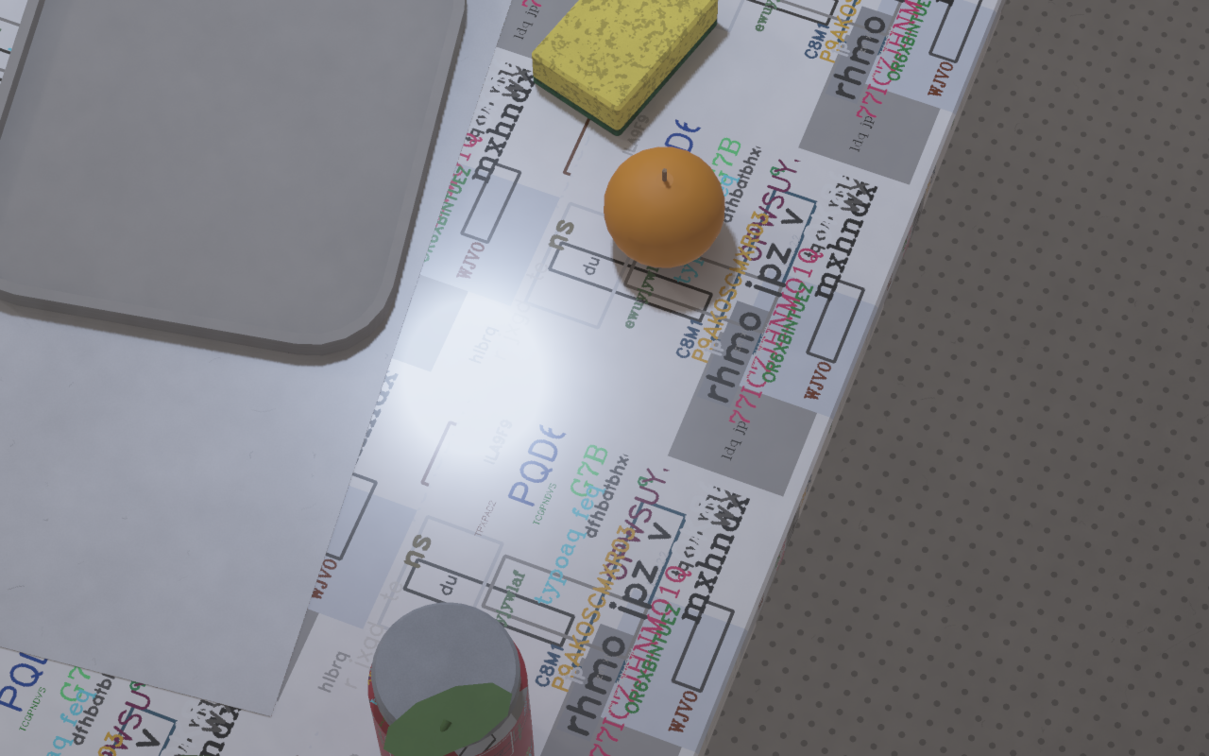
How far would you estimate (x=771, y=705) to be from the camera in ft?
8.188

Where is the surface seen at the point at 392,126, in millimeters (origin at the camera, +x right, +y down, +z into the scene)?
(-120, -143, 1851)

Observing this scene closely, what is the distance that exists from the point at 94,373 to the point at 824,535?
90.0 cm

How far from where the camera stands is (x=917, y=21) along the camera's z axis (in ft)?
6.175

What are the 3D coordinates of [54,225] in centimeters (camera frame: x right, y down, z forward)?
(-30.8, -8.5, 182.6)

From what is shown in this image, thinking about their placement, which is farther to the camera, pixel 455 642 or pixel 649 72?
pixel 649 72

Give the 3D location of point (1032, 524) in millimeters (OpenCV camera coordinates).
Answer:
(336, 115, 2559)

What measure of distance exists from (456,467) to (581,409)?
7.5 centimetres

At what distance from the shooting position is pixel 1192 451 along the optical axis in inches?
101.76

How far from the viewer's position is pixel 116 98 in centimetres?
186.1

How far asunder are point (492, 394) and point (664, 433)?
0.097 metres

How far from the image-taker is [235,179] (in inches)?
72.34

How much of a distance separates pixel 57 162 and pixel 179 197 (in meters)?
0.075

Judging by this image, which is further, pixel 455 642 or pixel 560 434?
pixel 560 434

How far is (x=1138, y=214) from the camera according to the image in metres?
2.678

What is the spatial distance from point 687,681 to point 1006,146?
3.608ft

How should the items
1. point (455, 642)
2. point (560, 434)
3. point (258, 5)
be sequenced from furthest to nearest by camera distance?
point (258, 5) → point (560, 434) → point (455, 642)

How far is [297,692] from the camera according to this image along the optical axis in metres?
1.707

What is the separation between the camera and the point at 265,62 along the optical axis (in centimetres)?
187.1

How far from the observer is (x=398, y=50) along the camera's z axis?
1.873 meters

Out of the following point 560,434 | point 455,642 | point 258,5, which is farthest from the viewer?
point 258,5

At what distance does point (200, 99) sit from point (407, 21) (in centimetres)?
12.8

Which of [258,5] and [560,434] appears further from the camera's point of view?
[258,5]
